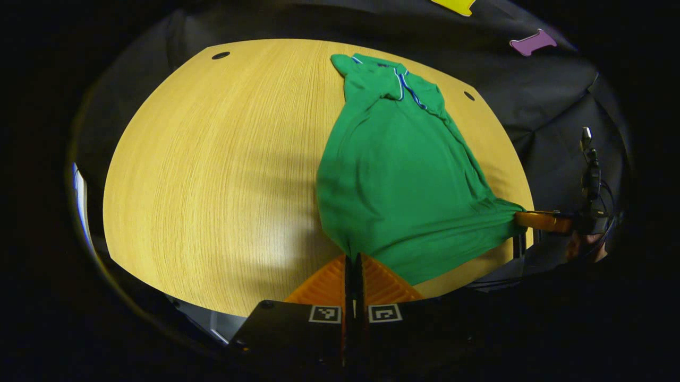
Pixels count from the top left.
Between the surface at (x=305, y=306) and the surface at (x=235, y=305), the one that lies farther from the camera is the surface at (x=235, y=305).
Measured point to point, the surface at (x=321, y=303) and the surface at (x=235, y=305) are 6.6in apart.
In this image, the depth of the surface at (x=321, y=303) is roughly 2.8in.
